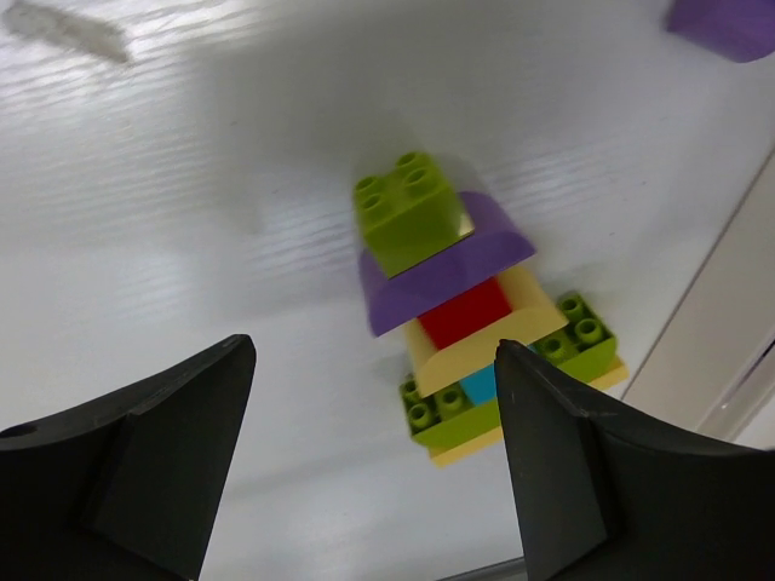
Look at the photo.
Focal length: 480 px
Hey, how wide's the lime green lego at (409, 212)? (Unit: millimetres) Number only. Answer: 31
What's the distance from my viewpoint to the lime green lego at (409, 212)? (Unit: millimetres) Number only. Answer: 144
